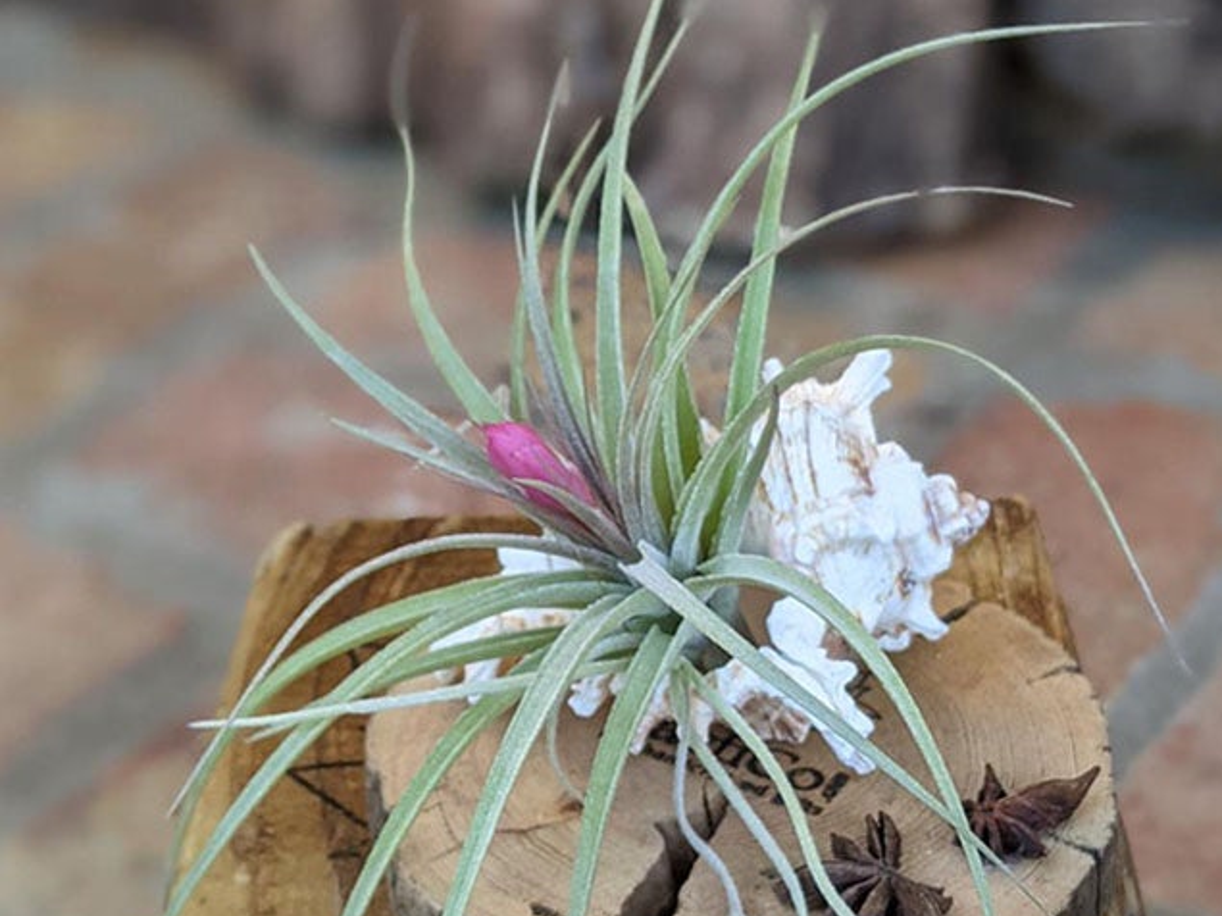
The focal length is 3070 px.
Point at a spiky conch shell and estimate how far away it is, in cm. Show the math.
Position in the image: (820, 537)
Opposite edges: (582, 714), (924, 472)
Span in pixels = √((924 − 582)² + (714 − 472)²) = 419 px
Real span ≈ 7.1 cm
Depth = focal length × real span ÷ span in pixels = 3070 × 7.1 ÷ 419 = 52.0 cm
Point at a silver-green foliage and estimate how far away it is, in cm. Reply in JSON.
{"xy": [612, 584], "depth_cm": 51.9}
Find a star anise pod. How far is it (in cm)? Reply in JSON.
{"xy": [884, 890], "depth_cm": 48.7}
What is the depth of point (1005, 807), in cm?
50.0
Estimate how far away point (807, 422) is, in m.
0.521
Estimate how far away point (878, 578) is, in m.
0.522
